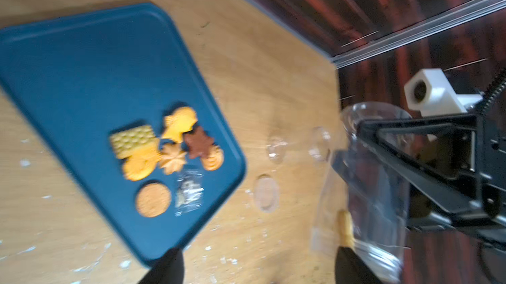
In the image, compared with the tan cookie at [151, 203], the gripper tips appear lower.
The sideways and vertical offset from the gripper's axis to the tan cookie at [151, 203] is 139mm to the left and 131mm down.
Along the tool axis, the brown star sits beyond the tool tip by 251mm.
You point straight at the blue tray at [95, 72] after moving 201mm to the left and 20mm up.
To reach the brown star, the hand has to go left.
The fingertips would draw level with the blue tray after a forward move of 224mm.
